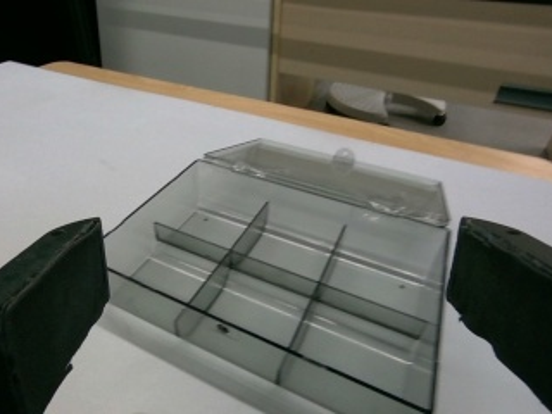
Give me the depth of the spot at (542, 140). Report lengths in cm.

That's 194.4 cm.

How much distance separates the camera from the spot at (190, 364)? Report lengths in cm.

The spot at (190, 364) sits about 19.9 cm away.

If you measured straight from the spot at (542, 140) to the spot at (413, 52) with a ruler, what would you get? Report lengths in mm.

I get 1057 mm.

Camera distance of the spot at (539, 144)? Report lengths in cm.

Approximately 191.9 cm.

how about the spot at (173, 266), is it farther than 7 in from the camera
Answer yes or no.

Yes.

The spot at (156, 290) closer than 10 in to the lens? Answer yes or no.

Yes.

